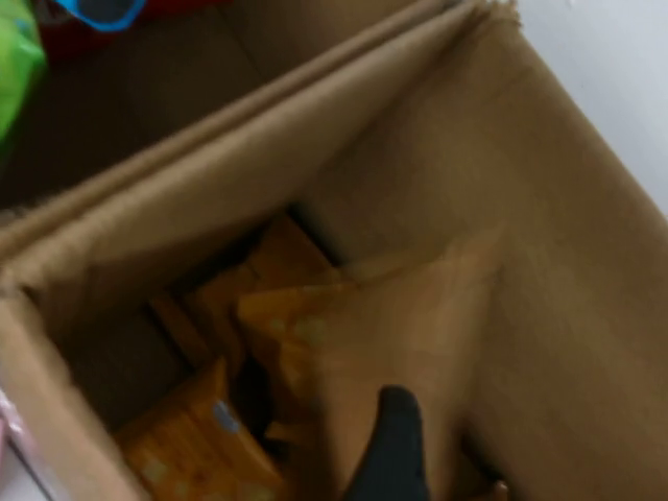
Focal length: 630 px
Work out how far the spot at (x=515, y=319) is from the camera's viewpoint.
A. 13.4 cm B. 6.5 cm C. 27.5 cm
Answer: C
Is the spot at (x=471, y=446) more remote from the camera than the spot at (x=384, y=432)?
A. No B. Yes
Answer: B
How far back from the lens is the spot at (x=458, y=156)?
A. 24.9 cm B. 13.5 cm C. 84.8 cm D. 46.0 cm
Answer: A
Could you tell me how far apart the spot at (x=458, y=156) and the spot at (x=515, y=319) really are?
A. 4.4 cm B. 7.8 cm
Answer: B
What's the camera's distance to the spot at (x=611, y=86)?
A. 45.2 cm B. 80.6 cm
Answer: A
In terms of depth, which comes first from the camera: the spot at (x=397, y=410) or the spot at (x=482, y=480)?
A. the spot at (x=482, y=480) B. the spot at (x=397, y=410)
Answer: B
